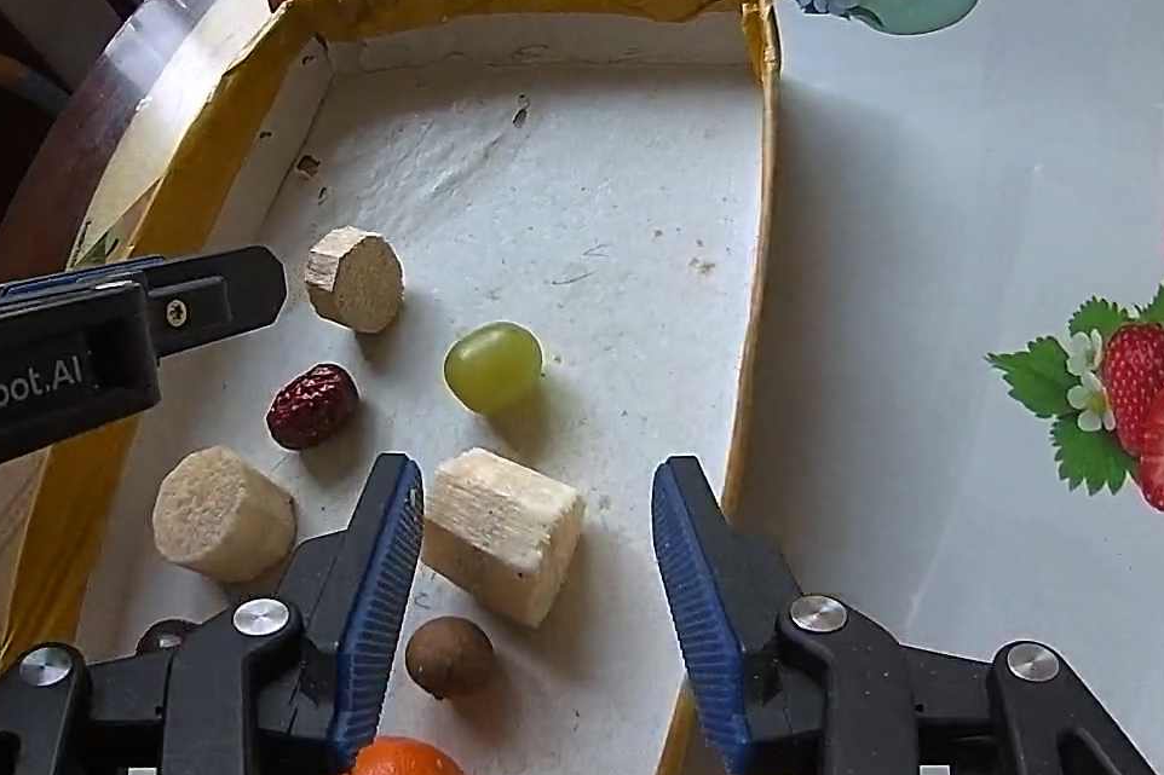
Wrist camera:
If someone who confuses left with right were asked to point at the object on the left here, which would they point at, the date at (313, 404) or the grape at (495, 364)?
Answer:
the grape
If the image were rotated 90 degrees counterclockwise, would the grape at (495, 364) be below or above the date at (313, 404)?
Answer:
above
